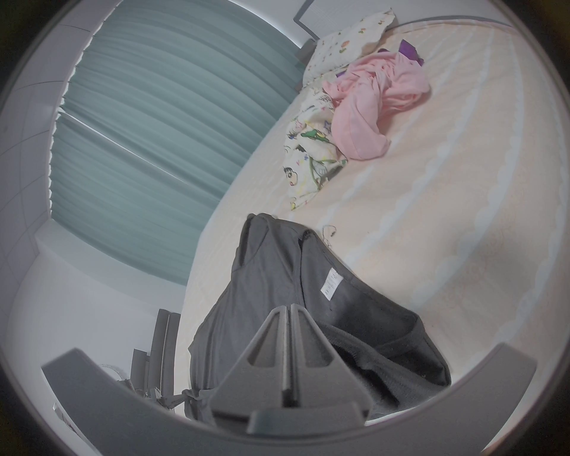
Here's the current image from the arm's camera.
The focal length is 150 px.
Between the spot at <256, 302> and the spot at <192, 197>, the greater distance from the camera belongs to the spot at <192, 197>.
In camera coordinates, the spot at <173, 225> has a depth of 165.5 centimeters.
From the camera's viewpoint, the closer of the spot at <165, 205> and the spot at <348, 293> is the spot at <348, 293>.
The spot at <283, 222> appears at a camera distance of 30.1 centimeters.
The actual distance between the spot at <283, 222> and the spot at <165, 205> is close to 182.5 centimeters.
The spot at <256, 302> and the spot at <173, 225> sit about 194.1 centimeters from each other.
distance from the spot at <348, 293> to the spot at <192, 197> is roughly 183.2 centimeters
